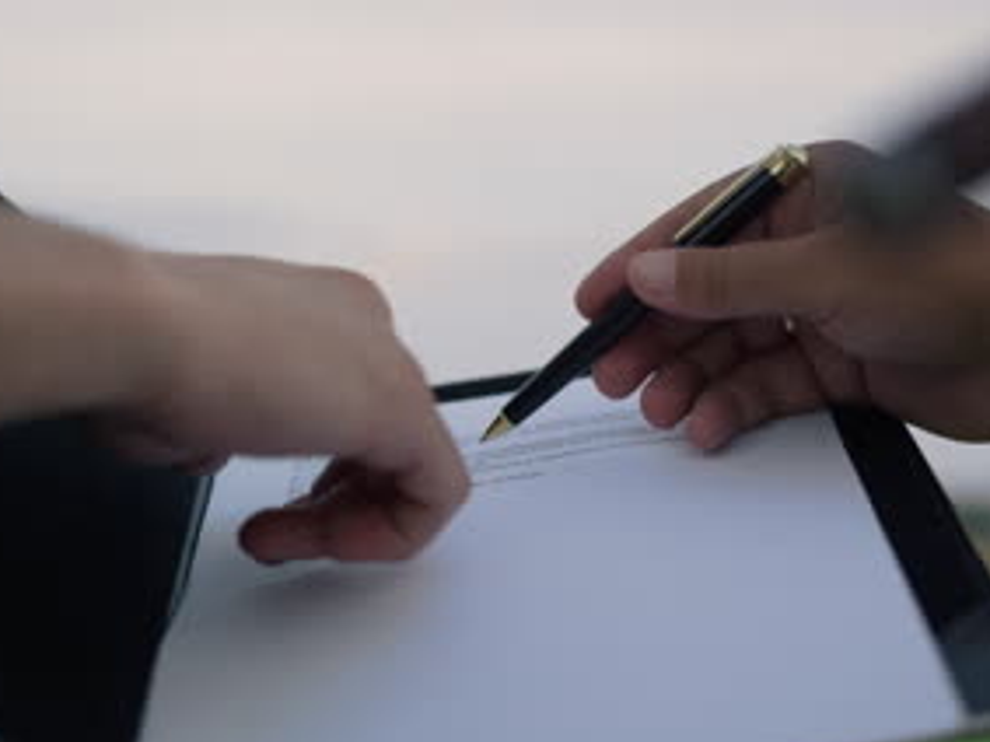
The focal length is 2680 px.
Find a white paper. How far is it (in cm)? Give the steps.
Position in the image: (540, 638)
Opposite edges: (148, 715), (897, 568)
Size in the image = √((897 - 148)² + (715 - 568)²) = 763 px
Physical size ≈ 19.5 cm
Depth = focal length · physical size / size in the image = 2680 · 19.5 / 763 = 68.5 cm
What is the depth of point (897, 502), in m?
0.746
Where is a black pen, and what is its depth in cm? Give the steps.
Position in the image: (631, 306)
Opposite edges: (481, 439), (802, 148)
Size in the image = √((802 - 481)² + (439 - 148)²) = 433 px
Physical size ≈ 13.8 cm
Depth = focal length · physical size / size in the image = 2680 · 13.8 / 433 = 85.4 cm
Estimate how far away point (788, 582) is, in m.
0.705
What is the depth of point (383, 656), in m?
0.692
